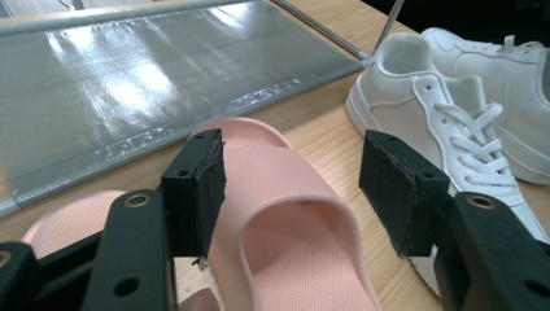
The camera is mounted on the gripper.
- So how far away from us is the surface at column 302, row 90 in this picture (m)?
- Roughly 0.357m.
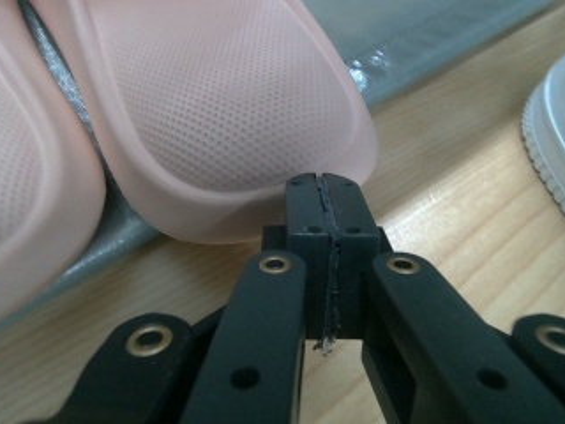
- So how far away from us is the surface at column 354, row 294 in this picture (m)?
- Roughly 0.082m.
